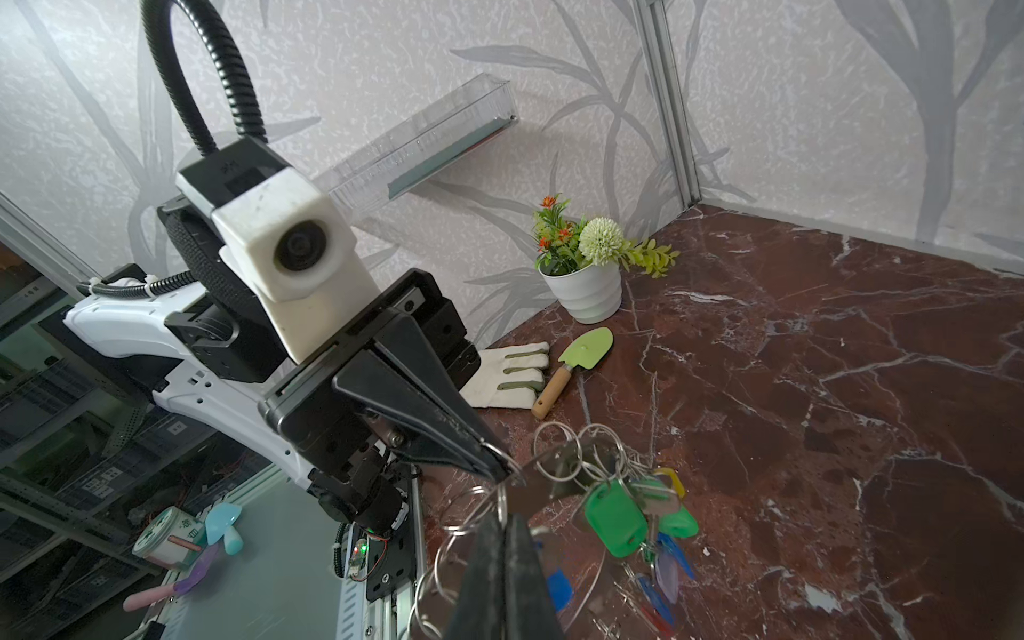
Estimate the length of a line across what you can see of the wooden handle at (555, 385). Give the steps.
True span ~ 8.8 cm
Edge pixels: (535, 416), (568, 366)
Apparent span = sqrt((568 - 535)**2 + (416 - 366)**2) = 60 px
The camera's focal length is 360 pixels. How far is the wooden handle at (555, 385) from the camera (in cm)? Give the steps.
Distance = focal length * true span / apparent span = 360 * 8.8 / 60 = 52.8 cm
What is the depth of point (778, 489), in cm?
33.7
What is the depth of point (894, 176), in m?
0.455
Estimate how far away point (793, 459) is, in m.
0.347
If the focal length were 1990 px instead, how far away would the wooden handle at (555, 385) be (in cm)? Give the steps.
Distance = focal length * true span / apparent span = 1990 * 8.8 / 60 = 291.9 cm
